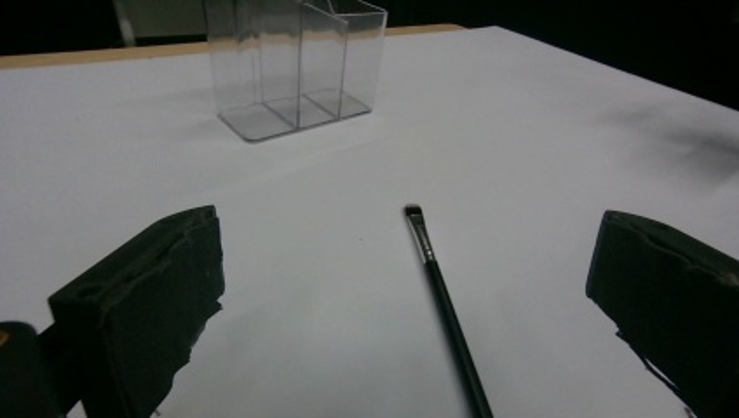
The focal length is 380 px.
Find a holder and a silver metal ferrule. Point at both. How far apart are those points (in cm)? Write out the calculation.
Holder: pixel (297, 47), depth ~ 26.3 cm
Silver metal ferrule: pixel (417, 222), depth ~ 23.7 cm
Gap across the image ~ 14.5 cm
Depth gap = 26.3 - 23.7 = 2.6 cm
Total distance = sqrt(gap across the image**2 + depth gap**2) = sqrt(14.5**2 + 2.6**2) = 14.7 cm
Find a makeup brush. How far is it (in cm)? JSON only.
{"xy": [455, 343], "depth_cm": 17.3}
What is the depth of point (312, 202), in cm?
23.8
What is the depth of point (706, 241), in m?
0.266
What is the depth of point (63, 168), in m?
0.231
